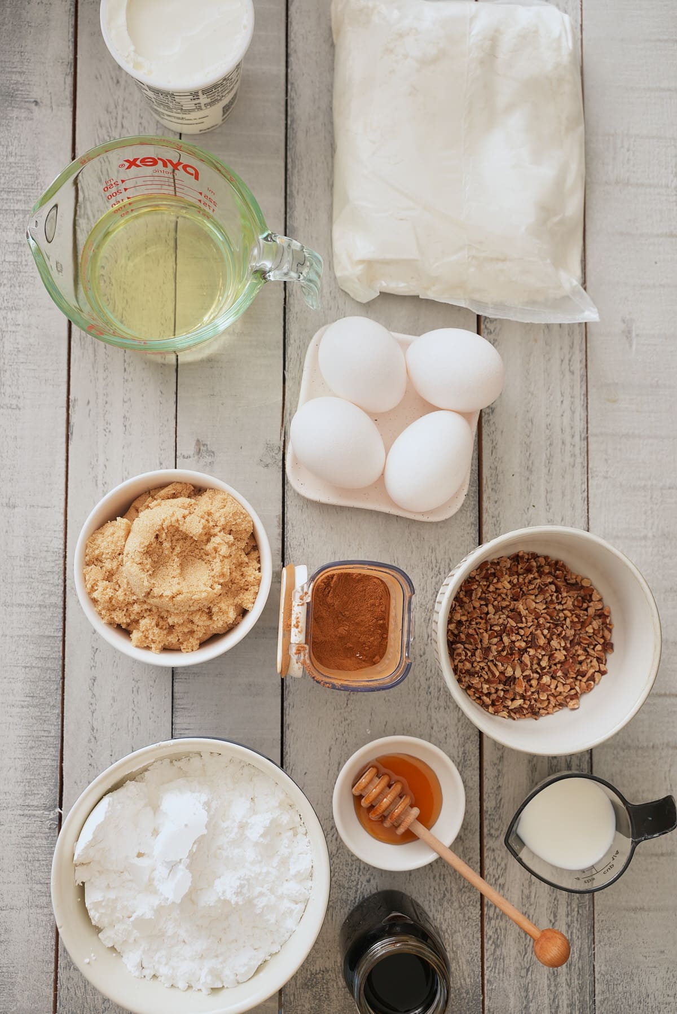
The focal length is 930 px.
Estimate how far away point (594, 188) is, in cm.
60.9
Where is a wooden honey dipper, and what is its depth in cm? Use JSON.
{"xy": [408, 821], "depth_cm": 54.2}
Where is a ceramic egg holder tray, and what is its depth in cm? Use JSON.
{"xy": [388, 436], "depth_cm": 57.4}
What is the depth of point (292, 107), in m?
0.59
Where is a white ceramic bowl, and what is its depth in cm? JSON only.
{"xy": [619, 663], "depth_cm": 54.1}
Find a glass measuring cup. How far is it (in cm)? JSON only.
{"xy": [159, 244], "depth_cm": 57.8}
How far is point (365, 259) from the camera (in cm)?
57.6
